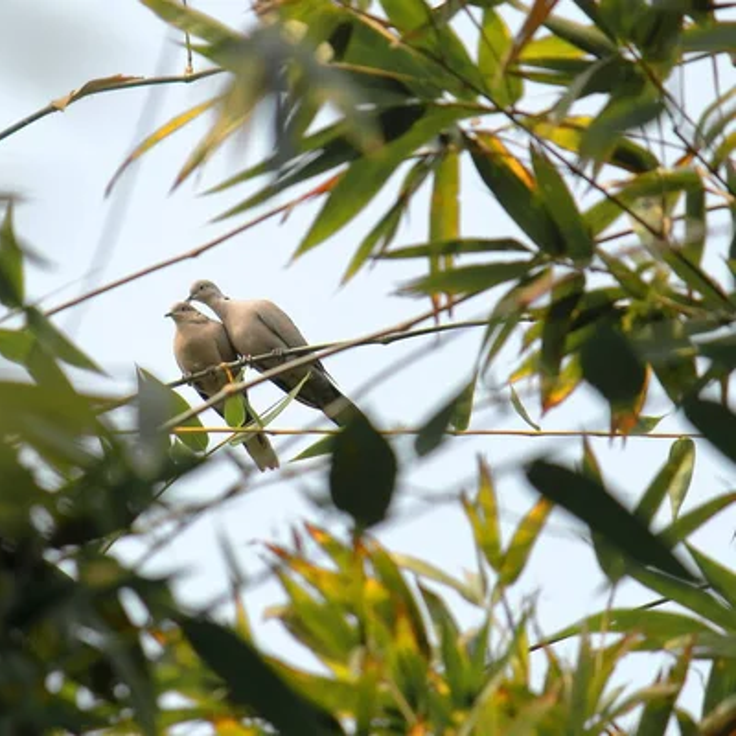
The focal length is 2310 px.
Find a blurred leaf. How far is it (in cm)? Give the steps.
Pixel: (604, 516)
Edges: (532, 464), (694, 580)
Apparent size = √((694 − 532)² + (580 − 464)²) = 199 px
Actual size ≈ 15.2 cm
Distance = focal length × actual size / apparent size = 2310 × 15.2 / 199 = 176.4 cm
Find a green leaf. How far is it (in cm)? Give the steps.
Pixel: (376, 173)
Edges: (295, 253), (460, 107)
Apparent size = √((460 − 295)² + (253 − 107)²) = 220 px
Actual size ≈ 22.3 cm
Distance = focal length × actual size / apparent size = 2310 × 22.3 / 220 = 234.2 cm
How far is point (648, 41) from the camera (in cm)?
214.6
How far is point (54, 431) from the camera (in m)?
1.502
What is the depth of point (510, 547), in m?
2.083
